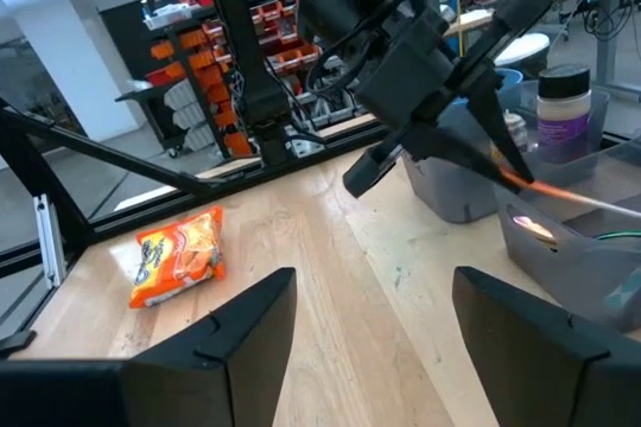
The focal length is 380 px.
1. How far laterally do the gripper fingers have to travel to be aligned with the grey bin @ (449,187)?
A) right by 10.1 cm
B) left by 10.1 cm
A)
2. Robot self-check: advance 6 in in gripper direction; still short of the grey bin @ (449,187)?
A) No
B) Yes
B)
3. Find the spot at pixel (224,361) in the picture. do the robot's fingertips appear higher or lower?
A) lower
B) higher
B)
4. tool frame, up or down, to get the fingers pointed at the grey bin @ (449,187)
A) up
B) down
B)
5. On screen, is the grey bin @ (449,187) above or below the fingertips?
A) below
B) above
B)
